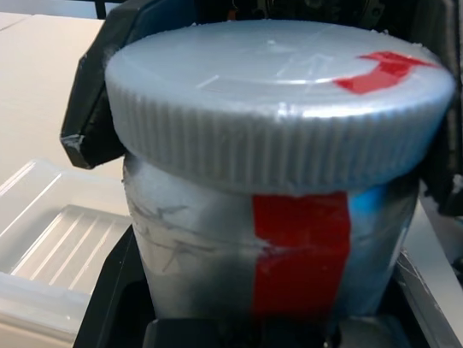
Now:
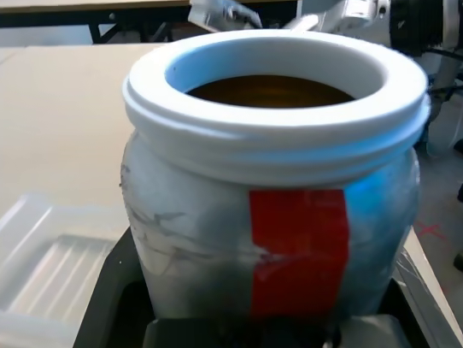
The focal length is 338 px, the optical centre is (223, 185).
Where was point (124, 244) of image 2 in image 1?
on the gripper
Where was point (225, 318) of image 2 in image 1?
on the gripper
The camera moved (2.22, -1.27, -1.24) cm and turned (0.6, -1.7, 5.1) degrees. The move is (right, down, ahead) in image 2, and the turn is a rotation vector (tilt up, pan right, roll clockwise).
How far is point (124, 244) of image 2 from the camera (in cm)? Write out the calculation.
Same point in image 1: it moves with the camera, so can't triangulate
Depth by eye: about 9.1 cm
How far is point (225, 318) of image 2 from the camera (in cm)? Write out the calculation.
Same point in image 1: it moves with the camera, so can't triangulate
Depth by eye: about 6.5 cm
